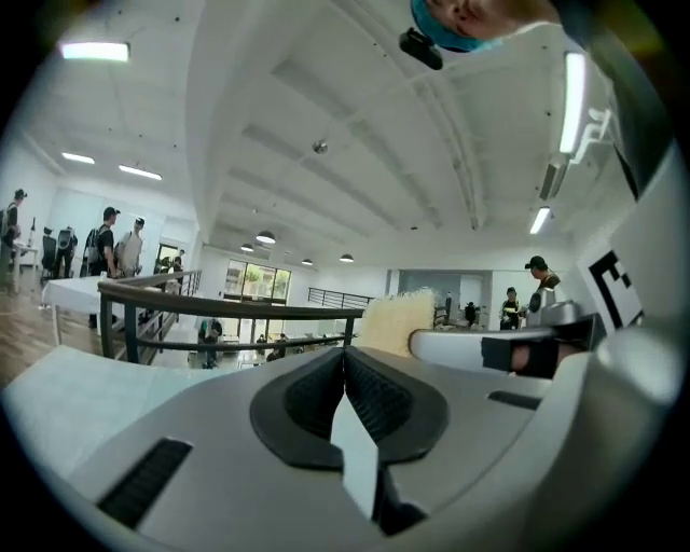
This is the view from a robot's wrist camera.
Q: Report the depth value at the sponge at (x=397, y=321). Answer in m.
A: Looks like 0.133 m.
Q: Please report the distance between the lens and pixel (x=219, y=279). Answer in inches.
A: Roughly 197.5 in.
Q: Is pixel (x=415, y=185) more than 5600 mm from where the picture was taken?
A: nope
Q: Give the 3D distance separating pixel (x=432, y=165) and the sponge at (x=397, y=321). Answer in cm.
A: Around 342.8 cm.
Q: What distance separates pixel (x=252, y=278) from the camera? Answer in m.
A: About 5.565 m from the camera.
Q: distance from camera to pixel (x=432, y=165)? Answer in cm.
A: Estimated at 244.6 cm.
